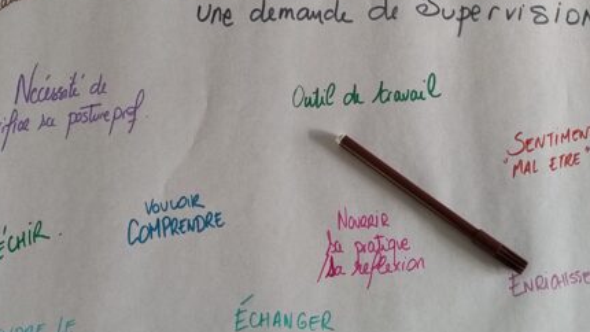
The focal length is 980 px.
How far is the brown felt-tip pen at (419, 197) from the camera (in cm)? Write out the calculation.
Edge pixels: (335, 137), (524, 271)
Real size across the line of sight ≈ 15.1 cm
Size in the image = √((524 − 335)² + (271 − 137)²) = 232 px
Depth = focal length × real size / size in the image = 980 × 15.1 / 232 = 63.8 cm
